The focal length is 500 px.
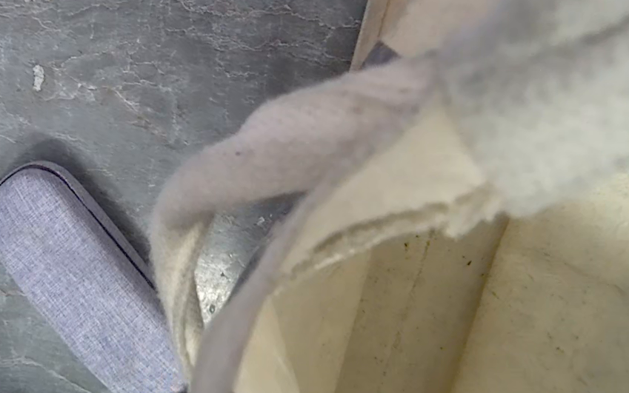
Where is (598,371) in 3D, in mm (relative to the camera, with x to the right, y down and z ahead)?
(138, 81, 313)

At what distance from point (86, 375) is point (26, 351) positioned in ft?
0.140

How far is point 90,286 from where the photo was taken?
0.901 ft

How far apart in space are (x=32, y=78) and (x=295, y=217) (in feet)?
0.827

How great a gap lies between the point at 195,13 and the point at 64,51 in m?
0.082

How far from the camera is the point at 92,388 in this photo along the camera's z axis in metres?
0.326

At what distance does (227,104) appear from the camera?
0.299 m

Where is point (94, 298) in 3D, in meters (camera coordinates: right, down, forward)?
(-0.128, 0.057, 0.277)

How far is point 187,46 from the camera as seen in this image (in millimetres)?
283

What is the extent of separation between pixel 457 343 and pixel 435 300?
30 mm

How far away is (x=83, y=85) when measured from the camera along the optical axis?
0.273 m

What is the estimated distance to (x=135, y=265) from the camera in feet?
0.952

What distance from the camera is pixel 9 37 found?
10.00 inches

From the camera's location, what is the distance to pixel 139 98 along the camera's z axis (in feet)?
0.931

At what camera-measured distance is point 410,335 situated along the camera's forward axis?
35.6cm

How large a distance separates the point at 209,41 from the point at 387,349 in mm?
216

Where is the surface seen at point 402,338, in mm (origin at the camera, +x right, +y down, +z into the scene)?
(50, 83, 356)
